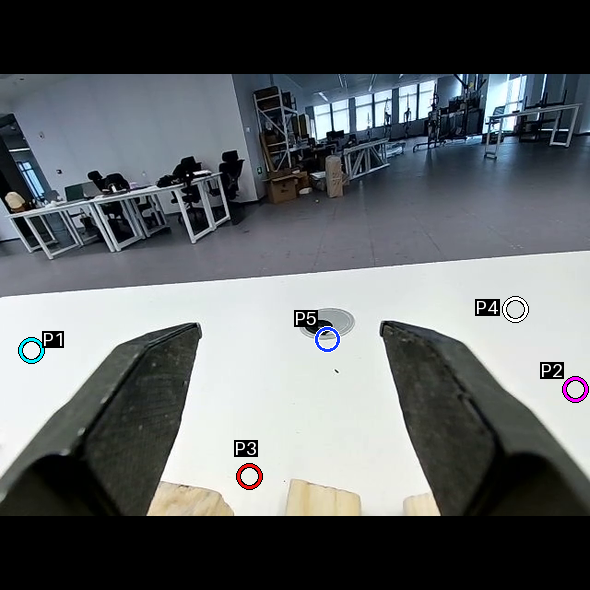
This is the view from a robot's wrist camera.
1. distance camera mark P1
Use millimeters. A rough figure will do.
362
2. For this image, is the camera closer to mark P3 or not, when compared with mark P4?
yes
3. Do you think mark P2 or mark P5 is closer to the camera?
mark P2
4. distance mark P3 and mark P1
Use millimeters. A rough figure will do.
368
